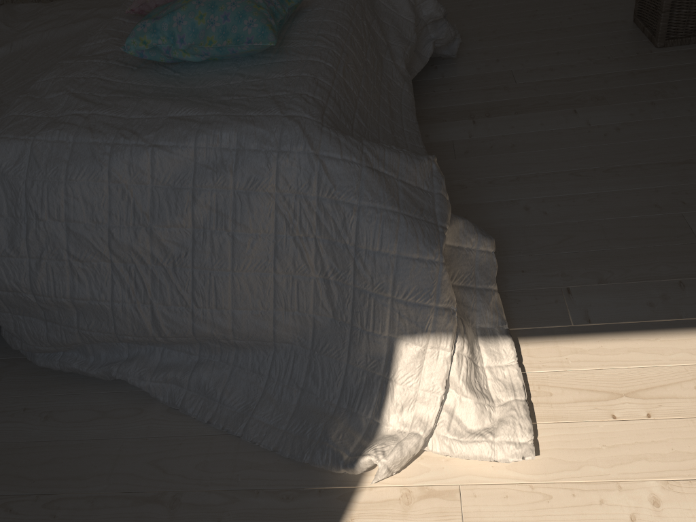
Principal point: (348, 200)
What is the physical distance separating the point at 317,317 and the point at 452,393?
0.96 ft

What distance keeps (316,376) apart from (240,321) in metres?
0.19

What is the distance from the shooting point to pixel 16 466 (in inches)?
47.5

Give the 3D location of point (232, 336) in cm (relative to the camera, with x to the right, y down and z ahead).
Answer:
(-23, 28, 121)

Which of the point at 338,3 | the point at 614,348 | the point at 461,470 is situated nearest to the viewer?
the point at 461,470

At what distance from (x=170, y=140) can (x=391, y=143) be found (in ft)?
1.63

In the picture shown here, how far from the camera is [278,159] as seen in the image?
1.11 m

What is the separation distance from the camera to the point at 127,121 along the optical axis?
1.19 m

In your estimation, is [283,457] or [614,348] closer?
[283,457]

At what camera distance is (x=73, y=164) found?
1142 mm

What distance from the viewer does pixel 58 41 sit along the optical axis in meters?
1.80

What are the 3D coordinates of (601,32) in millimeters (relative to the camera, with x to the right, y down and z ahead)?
(1002, -664, 2366)

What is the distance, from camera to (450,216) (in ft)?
4.06

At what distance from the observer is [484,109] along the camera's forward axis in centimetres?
203

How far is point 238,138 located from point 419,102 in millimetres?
1138

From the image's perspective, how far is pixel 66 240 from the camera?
1.17 m

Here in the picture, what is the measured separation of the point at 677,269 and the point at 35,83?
1.51m

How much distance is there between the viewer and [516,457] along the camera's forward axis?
102cm

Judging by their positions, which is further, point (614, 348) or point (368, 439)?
point (614, 348)

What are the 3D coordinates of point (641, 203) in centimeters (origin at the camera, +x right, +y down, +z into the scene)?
(75, 1, 154)

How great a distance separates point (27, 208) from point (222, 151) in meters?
0.40

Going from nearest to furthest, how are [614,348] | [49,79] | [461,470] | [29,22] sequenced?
[461,470]
[614,348]
[49,79]
[29,22]

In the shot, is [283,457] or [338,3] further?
[338,3]
